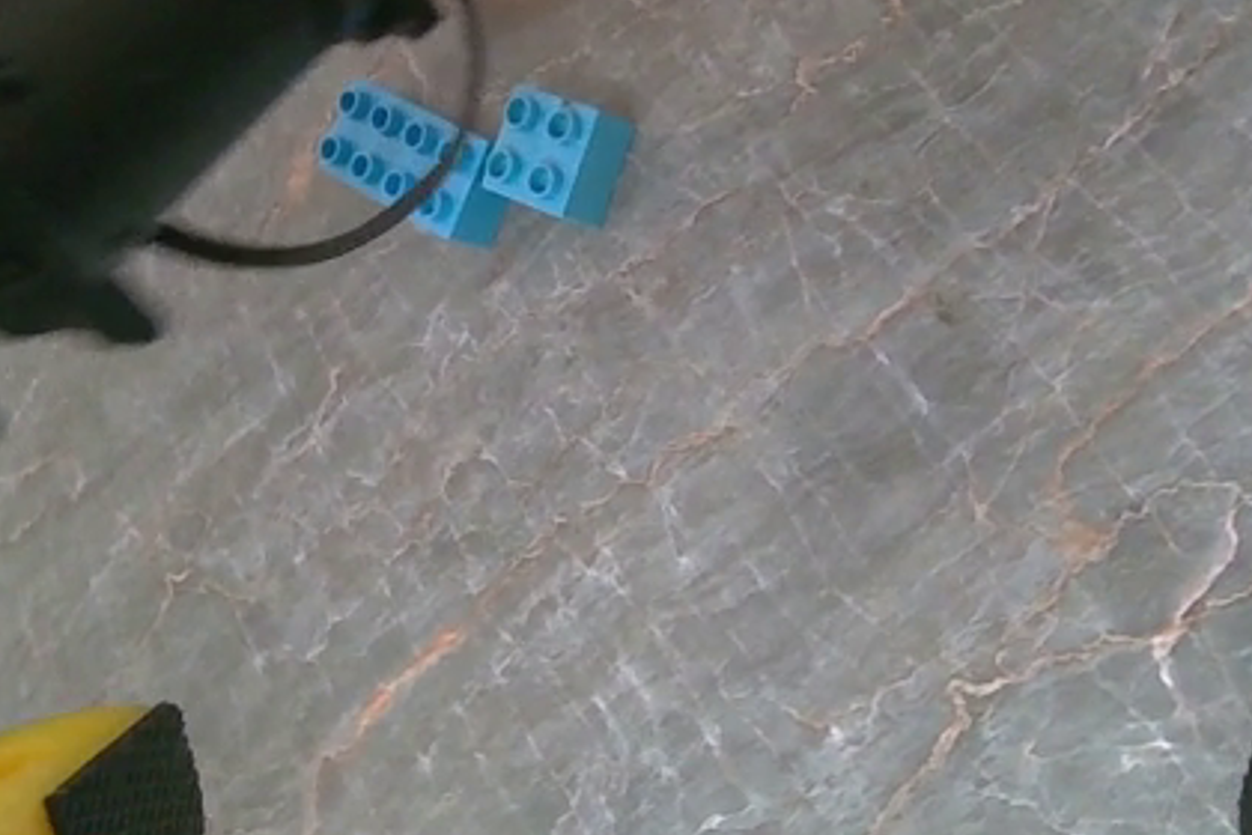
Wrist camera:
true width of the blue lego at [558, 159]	0.036 metres
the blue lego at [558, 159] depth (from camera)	0.326 metres
